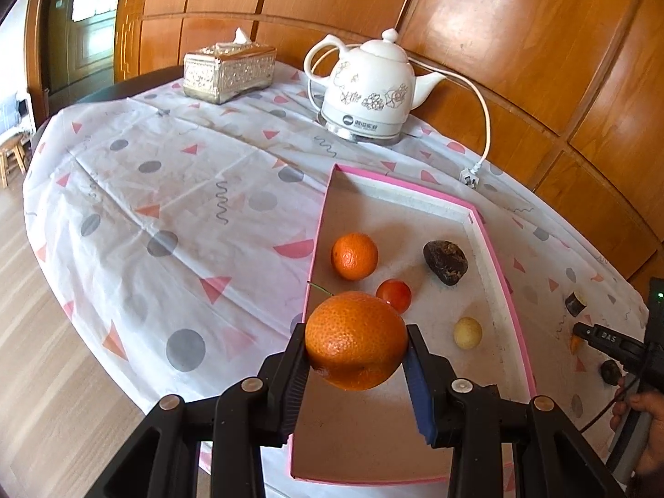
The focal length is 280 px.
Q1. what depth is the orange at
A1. 9.2 cm

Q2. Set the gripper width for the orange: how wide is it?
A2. 3.8 cm

